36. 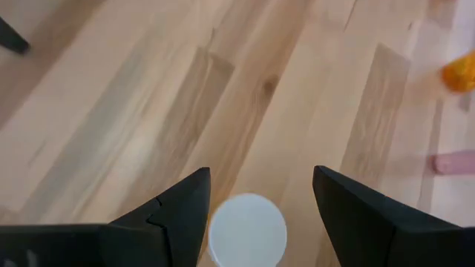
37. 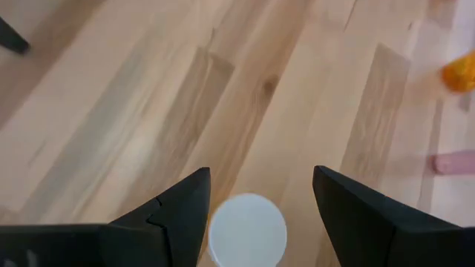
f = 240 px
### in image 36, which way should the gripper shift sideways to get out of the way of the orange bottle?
left

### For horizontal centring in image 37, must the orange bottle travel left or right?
left

